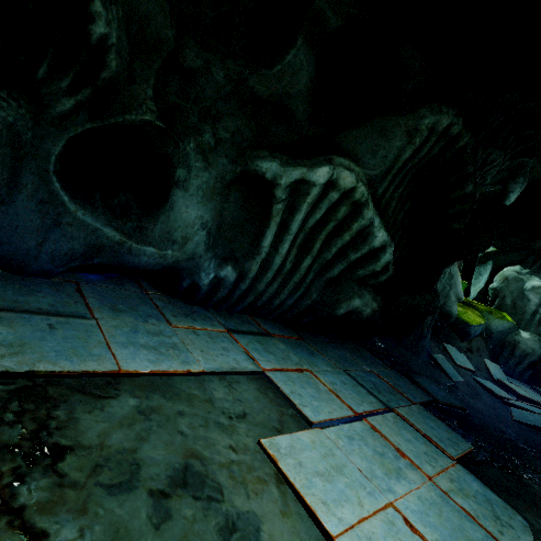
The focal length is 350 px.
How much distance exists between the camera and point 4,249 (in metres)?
3.30

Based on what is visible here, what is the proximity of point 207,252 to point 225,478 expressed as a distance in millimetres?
2563

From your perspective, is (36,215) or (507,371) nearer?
(36,215)

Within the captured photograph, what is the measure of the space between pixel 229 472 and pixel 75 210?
9.06ft

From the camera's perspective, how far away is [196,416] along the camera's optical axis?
276 centimetres

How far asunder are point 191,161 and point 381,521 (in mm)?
3802

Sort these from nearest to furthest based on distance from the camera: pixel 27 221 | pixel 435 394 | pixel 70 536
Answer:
pixel 70 536
pixel 27 221
pixel 435 394

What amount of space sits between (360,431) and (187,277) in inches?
101

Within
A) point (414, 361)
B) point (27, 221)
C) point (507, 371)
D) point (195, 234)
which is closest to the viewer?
point (27, 221)

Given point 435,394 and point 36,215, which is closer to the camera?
point 36,215

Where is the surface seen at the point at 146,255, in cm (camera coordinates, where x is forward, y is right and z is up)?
(380, -134, 18)

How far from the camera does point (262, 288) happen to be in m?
4.83

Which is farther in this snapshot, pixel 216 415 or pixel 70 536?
pixel 216 415

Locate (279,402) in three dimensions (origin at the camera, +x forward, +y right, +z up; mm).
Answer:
(3520, 88, -1283)

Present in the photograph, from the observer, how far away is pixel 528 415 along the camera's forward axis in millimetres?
7889

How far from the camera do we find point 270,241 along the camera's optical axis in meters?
4.54

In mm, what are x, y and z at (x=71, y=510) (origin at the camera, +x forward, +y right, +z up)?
(1734, -938, -1130)

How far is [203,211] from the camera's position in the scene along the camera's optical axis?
14.0 ft

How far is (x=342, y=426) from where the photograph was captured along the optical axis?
3577 millimetres

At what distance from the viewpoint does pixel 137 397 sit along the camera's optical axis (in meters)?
2.65

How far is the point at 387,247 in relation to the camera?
483 cm

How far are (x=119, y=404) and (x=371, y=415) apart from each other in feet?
9.46

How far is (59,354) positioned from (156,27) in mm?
3325
